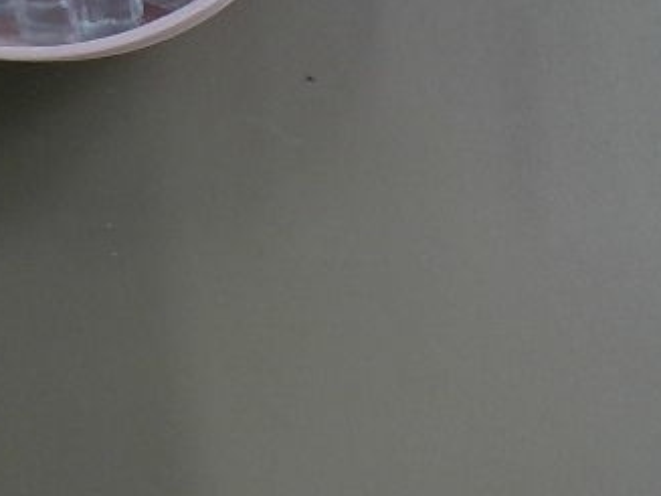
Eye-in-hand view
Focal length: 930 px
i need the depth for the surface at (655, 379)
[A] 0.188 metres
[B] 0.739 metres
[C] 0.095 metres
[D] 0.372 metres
D
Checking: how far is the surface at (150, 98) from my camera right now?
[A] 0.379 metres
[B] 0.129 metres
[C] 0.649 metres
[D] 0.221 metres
A
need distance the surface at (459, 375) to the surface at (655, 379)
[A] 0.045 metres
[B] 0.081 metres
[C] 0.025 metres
B
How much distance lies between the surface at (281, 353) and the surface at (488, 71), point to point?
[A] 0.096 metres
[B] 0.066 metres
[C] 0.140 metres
C
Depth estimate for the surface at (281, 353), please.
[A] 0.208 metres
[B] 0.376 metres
B
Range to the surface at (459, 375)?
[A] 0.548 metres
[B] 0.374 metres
B
